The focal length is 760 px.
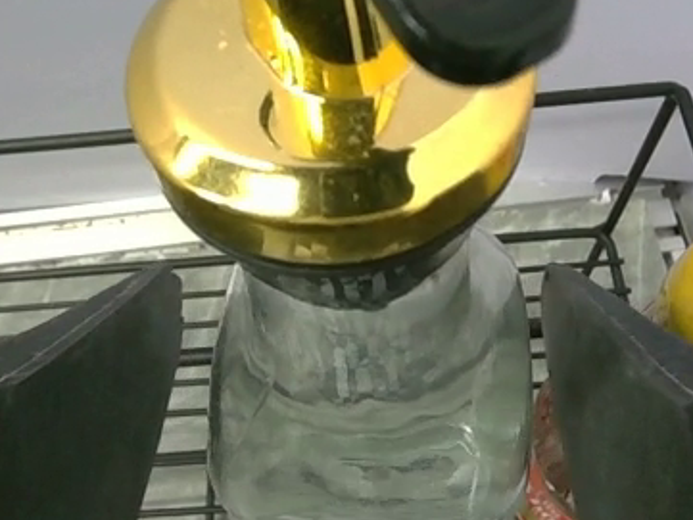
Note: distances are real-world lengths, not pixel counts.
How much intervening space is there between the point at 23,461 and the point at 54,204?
18.65 inches

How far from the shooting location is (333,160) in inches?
3.13

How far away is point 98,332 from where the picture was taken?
110 mm

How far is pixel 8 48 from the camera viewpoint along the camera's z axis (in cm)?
37.7

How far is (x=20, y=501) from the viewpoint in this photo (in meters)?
0.090

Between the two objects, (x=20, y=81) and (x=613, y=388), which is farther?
(x=20, y=81)

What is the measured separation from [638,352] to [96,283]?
1.492ft

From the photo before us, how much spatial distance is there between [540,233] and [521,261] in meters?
0.024

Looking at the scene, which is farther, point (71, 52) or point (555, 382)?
point (71, 52)

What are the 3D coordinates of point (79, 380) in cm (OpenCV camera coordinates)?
(-3.6, 1.6, 10.4)

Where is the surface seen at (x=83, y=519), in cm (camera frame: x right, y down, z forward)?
(-3.6, 3.5, 10.8)

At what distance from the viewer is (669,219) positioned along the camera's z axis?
19.70 inches

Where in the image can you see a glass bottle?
(356,405)

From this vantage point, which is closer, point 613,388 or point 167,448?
point 613,388

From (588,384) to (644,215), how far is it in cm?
42.3

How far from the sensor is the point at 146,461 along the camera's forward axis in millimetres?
134

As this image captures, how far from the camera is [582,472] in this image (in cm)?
12.0

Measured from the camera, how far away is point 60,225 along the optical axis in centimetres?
52.6
